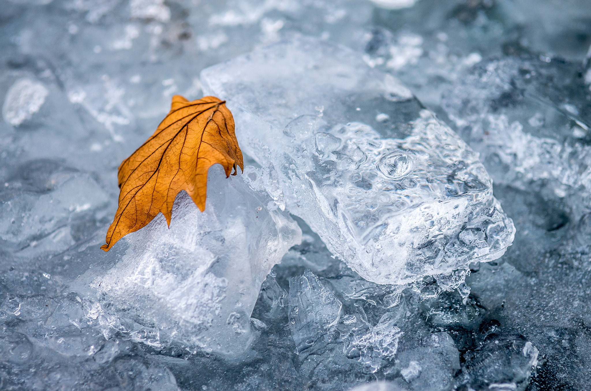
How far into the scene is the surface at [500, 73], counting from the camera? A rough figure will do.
29 cm.
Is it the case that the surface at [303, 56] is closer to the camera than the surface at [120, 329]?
No.
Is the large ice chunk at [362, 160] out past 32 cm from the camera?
No.
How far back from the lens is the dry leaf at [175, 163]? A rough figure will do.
21 cm.
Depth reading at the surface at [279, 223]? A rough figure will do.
23 cm.
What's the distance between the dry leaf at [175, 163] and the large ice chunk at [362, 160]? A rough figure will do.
8 cm.
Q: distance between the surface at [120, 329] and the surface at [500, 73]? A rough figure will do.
25 cm.
